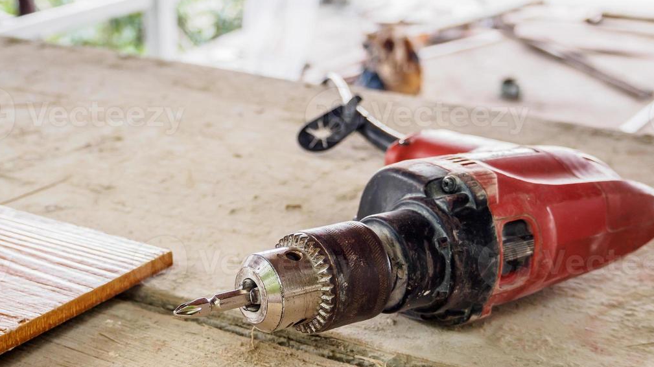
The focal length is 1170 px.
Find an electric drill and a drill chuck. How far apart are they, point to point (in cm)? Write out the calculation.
Electric drill: pixel (442, 230), depth ≈ 51.3 cm
Drill chuck: pixel (317, 279), depth ≈ 47.3 cm
Gap in the image plane ≈ 5.9 cm
Depth gap = 51.3 − 47.3 = 4.0 cm
Distance = √(gap in the image plane² + depth gap²) = √(5.9² + 4.0²) = 7.1 cm
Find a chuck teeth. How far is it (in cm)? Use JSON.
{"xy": [321, 278], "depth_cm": 47.3}
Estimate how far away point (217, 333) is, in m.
0.544
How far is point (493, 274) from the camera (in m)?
0.518
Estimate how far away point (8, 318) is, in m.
0.511
